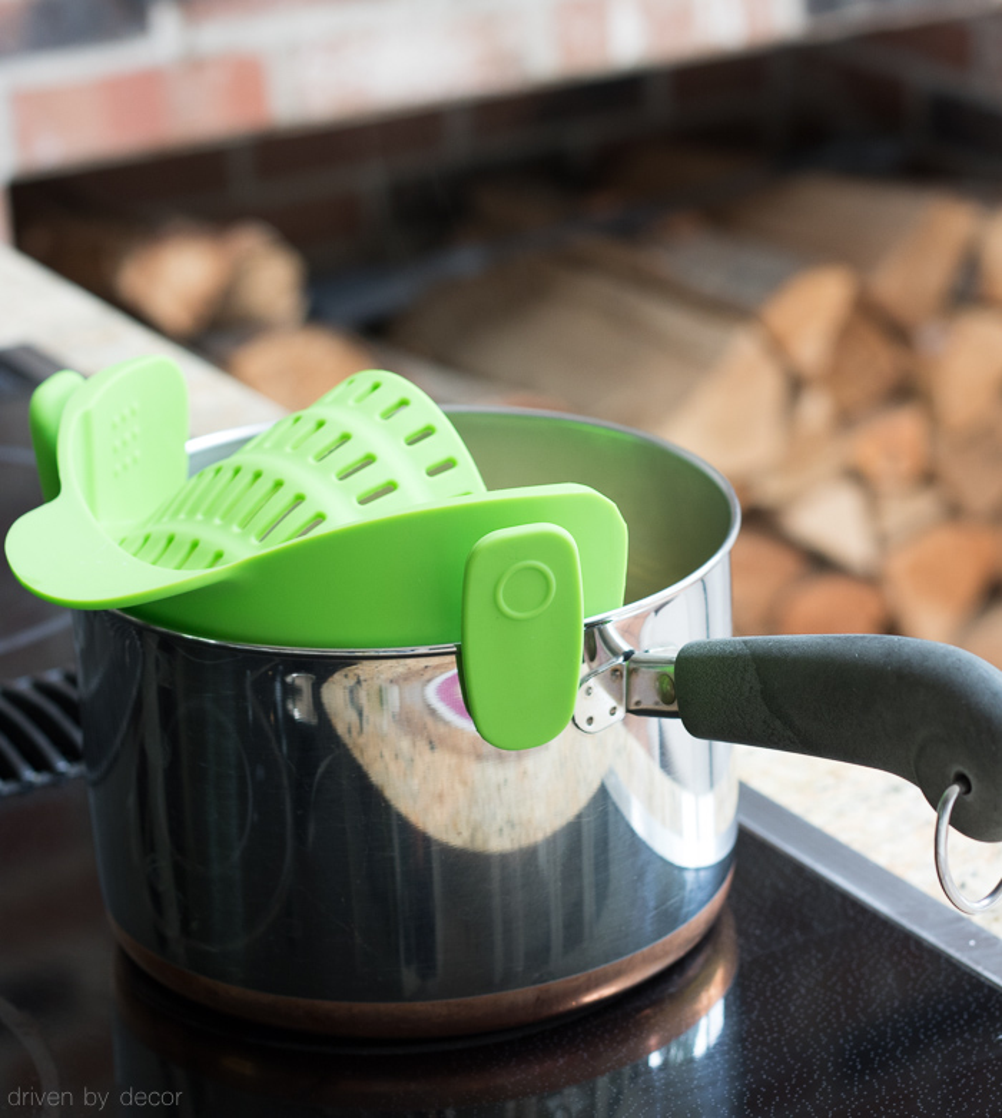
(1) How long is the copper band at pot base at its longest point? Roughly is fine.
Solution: 17 centimetres
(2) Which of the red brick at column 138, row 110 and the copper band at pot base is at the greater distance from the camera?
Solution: the red brick
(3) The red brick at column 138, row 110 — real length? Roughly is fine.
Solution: 20 centimetres
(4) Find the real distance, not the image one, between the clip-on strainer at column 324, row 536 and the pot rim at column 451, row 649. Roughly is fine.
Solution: 5 centimetres
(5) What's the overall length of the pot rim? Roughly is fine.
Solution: 19 centimetres
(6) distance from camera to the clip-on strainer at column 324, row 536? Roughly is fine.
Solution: 58 centimetres
